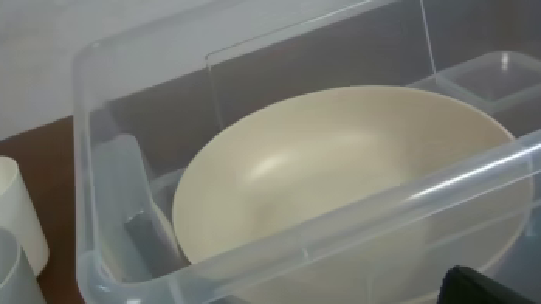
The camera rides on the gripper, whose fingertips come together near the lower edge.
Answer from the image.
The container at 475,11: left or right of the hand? right
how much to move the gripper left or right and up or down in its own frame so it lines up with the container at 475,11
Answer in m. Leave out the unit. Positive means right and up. [0.240, -0.037]
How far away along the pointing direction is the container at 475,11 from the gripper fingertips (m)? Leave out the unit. 0.369
